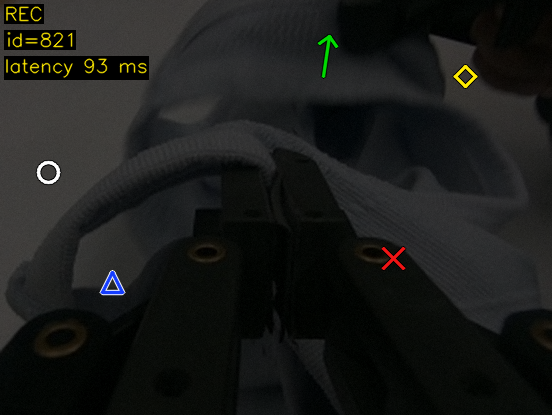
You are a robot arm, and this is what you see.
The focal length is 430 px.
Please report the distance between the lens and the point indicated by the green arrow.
15.1cm

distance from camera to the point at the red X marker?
7.6cm

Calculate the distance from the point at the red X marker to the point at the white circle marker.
24.7cm

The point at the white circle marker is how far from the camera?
25.9cm

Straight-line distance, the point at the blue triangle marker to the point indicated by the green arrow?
15.5cm

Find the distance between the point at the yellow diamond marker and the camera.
41.9cm

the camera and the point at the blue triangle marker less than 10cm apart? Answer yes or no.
no

